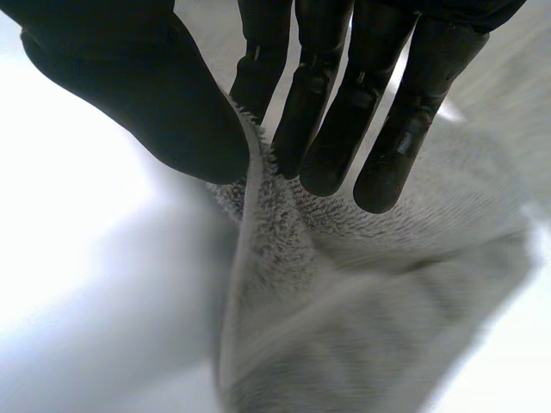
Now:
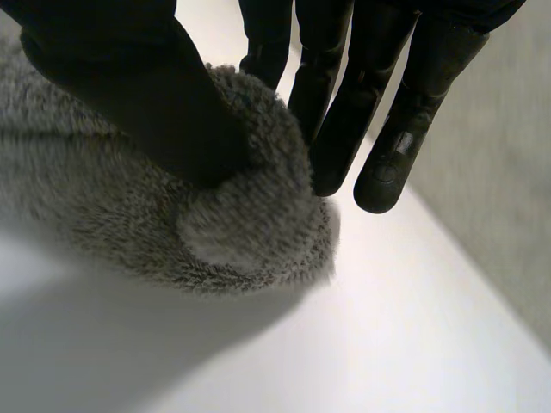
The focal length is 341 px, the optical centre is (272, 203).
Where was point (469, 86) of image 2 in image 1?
out of view
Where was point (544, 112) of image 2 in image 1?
out of view
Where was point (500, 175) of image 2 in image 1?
out of view
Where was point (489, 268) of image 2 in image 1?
out of view
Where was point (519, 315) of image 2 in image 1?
out of view
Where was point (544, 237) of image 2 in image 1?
out of view
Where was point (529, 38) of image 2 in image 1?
out of view
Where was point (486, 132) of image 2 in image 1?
out of view
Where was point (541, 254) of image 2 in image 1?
out of view
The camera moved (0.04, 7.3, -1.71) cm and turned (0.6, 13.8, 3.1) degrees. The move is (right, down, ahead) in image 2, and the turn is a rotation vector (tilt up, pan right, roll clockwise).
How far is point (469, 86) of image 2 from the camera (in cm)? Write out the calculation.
Same point in image 1: out of view, so can't triangulate
Estimated depth ~ 56.4 cm
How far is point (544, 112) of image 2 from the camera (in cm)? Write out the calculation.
Same point in image 1: out of view, so can't triangulate
Estimated depth ~ 51.5 cm
